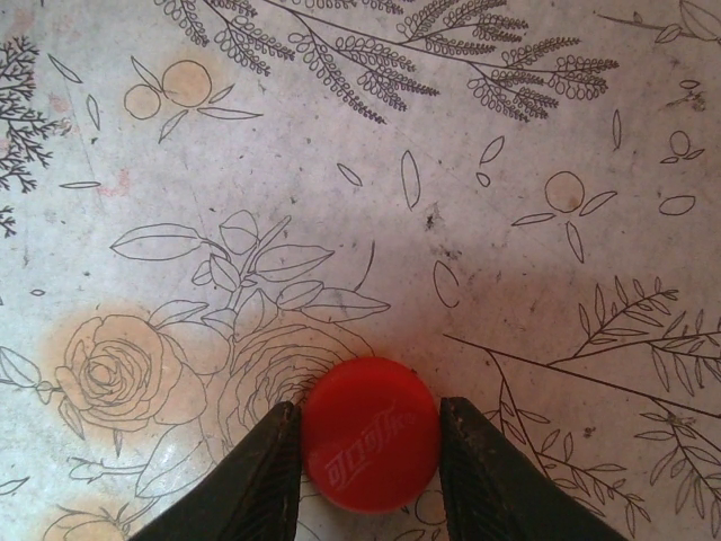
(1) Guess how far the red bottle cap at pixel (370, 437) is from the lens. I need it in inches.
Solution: That's 3.5 inches.
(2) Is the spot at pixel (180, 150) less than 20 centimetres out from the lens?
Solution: yep
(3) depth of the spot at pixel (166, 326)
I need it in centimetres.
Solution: I'd estimate 9.8 centimetres.
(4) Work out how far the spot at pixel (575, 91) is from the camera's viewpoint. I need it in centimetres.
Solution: About 9.8 centimetres.
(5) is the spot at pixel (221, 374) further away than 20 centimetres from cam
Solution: nope
